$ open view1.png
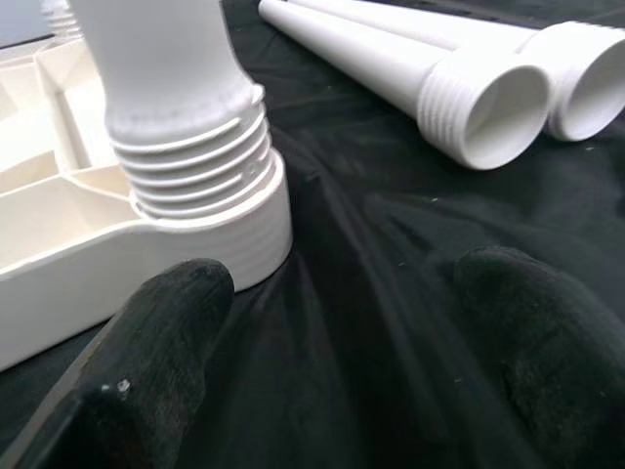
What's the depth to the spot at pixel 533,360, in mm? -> 71
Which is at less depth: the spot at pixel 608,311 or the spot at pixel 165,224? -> spot at pixel 608,311
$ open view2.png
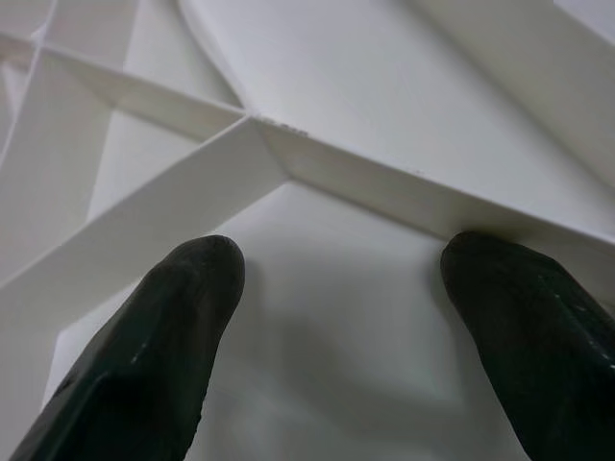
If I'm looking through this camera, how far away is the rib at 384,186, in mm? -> 92
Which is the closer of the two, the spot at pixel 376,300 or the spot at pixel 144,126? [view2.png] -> spot at pixel 376,300
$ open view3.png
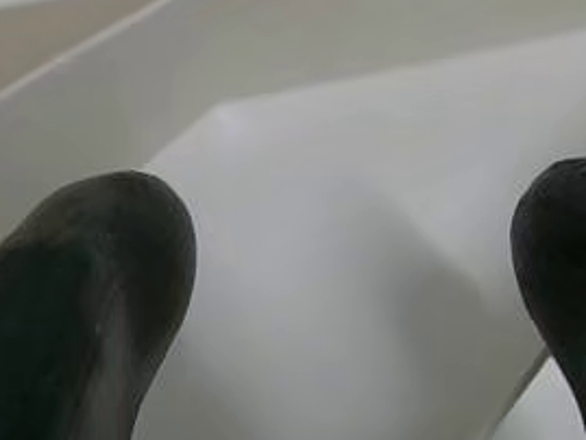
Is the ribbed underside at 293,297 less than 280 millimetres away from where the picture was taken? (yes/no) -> yes
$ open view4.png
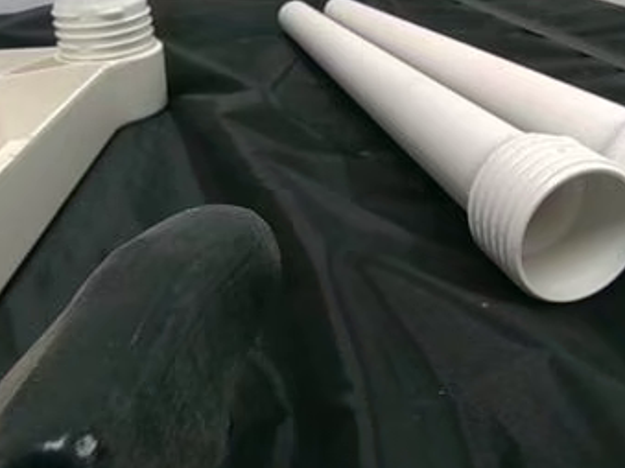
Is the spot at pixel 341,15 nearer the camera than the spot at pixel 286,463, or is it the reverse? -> spot at pixel 286,463
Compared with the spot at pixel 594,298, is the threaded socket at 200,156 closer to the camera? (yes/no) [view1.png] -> no
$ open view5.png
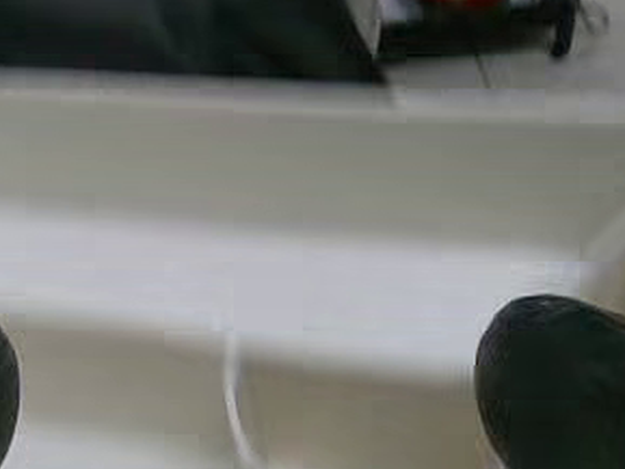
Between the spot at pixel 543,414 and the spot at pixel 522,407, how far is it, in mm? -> 5
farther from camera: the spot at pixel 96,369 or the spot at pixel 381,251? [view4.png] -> spot at pixel 381,251
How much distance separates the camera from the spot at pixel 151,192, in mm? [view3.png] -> 92
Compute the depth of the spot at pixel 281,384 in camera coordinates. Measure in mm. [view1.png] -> 123
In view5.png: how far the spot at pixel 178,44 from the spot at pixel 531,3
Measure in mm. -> 944
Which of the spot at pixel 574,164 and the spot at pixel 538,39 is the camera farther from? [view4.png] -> spot at pixel 538,39
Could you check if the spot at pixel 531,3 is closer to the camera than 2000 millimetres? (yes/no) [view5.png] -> yes
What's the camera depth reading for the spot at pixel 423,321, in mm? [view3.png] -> 130
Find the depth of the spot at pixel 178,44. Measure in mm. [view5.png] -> 215
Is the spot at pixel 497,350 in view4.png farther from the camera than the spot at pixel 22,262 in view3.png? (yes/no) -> yes
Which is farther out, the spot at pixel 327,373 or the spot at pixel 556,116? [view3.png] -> spot at pixel 556,116
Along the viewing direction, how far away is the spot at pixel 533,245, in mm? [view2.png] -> 83
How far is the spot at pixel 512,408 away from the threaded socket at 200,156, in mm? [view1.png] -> 109
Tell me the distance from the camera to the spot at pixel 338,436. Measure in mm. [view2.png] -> 96
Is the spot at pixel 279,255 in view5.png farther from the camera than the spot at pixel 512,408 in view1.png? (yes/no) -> yes
